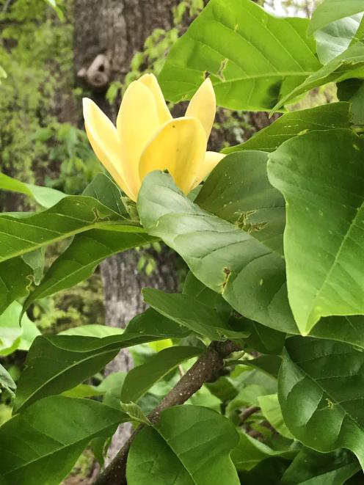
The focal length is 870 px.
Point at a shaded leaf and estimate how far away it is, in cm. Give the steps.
Pixel: (78, 359)
Edges: (18, 384), (172, 325)
Apparent size = √((172 − 18)² + (384 − 325)²) = 165 px
Real size ≈ 11.7 cm
Depth = focal length × real size / apparent size = 870 × 11.7 / 165 = 61.7 cm
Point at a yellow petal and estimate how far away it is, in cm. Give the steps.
Pixel: (135, 129)
Edges: (133, 192), (139, 82)
Apparent size = √((139 − 133)² + (192 − 82)²) = 110 px
Real size ≈ 7.1 cm
Depth = focal length × real size / apparent size = 870 × 7.1 / 110 = 56.2 cm
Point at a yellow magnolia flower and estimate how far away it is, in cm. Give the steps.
Pixel: (154, 137)
Edges: (88, 136), (207, 137)
Apparent size = √((207 − 88)² + (137 − 136)²) = 119 px
Real size ≈ 7.6 cm
Depth = focal length × real size / apparent size = 870 × 7.6 / 119 = 55.6 cm
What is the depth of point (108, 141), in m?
0.587
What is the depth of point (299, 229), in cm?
45.2
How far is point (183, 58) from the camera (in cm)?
71.9
